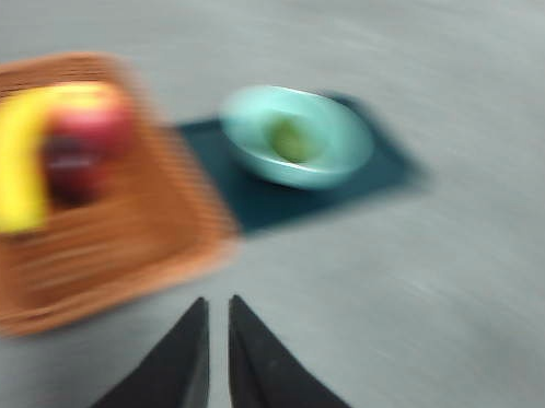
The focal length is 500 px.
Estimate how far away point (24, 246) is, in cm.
43.0
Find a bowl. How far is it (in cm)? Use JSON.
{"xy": [338, 136], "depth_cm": 52.6}
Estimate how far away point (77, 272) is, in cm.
42.1
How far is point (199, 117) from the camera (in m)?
0.59
